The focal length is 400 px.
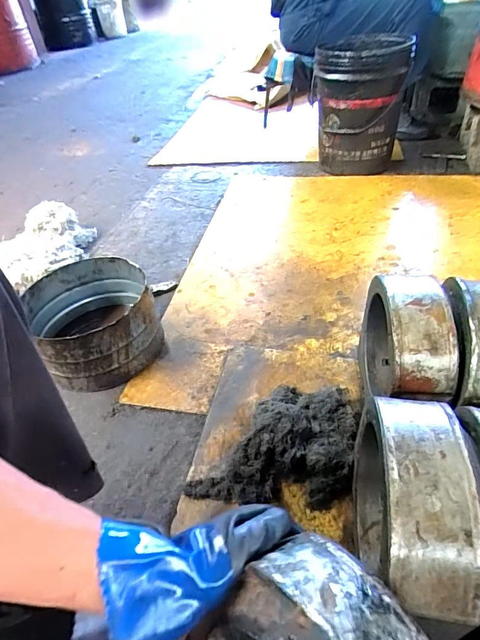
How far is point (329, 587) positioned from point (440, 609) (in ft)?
0.349

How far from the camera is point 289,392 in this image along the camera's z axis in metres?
0.703

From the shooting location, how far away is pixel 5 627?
49.4 cm

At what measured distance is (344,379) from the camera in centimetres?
76.0

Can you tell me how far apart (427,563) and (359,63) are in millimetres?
1269

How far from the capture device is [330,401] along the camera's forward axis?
664mm

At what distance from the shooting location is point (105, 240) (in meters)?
1.272

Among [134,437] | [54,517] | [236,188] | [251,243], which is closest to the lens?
[54,517]

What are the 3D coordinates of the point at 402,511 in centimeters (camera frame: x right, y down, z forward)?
(14.3, 16.9, 35.0)

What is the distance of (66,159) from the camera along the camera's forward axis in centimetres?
199.7

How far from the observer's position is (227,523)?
367mm

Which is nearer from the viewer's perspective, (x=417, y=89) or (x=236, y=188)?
(x=236, y=188)

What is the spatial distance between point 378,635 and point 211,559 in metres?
0.141

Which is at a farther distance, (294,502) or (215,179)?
(215,179)

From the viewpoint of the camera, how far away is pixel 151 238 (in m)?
1.231

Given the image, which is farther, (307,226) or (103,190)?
(103,190)

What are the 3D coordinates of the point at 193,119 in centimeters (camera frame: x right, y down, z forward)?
(-25.6, -109.7, 216.8)

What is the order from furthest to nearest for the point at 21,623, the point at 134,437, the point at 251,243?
the point at 251,243 → the point at 134,437 → the point at 21,623

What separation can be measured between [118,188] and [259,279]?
0.855m

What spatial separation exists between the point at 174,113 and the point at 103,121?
407 millimetres

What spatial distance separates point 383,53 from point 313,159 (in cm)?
45.8

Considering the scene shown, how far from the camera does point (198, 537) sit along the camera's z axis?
0.361 metres

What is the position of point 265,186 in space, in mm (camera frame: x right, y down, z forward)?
(90, -477, 1422)
